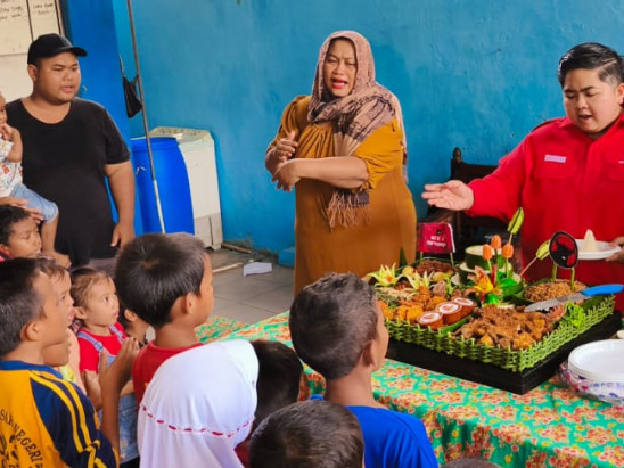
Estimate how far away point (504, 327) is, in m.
2.090
